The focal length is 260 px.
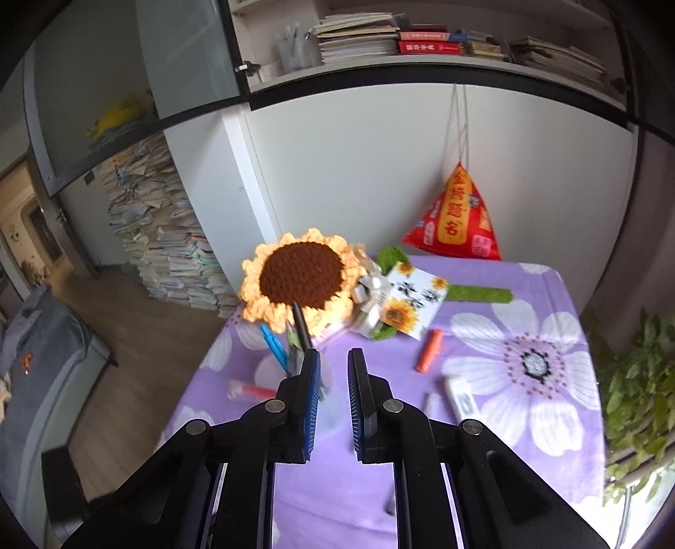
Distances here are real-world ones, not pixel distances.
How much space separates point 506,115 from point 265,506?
65.6 centimetres

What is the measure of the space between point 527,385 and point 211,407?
415mm

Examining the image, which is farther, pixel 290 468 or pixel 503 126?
pixel 503 126

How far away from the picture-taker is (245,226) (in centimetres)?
70.6

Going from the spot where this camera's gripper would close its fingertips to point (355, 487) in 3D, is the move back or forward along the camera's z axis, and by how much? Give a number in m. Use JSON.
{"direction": "forward", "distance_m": 0.081}

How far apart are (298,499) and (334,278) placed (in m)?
0.296

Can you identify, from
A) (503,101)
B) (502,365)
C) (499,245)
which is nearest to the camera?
(502,365)

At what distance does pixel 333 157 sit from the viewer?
1.860 ft

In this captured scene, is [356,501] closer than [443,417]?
Yes

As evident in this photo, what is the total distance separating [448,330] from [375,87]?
1.623 feet

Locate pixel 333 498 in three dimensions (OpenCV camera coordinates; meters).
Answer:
(-0.002, 0.215, 0.203)

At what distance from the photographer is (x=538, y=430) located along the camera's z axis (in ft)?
0.646

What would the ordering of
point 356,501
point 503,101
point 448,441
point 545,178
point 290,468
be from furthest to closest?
point 545,178, point 503,101, point 290,468, point 356,501, point 448,441

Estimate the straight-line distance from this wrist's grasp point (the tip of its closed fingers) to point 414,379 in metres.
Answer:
0.203

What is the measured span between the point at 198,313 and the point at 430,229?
122.6 cm

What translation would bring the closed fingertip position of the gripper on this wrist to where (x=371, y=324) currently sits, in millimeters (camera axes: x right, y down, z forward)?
(45, 9, 194)

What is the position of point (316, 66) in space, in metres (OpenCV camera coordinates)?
(-0.042, -0.503, 0.432)

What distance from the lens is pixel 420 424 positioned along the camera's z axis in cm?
6.9

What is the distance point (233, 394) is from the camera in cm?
31.6

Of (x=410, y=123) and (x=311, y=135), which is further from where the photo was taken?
(x=311, y=135)

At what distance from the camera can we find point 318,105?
1.578 feet

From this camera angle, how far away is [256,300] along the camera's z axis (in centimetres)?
36.5

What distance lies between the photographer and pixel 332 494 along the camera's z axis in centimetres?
20.7

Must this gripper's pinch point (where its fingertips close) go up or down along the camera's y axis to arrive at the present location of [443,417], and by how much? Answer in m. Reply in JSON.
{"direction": "down", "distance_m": 0.107}

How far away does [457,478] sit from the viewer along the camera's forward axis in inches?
2.14

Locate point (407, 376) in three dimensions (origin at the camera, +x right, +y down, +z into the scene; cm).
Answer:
(8.9, 10.8, 29.6)

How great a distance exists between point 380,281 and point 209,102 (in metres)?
0.529
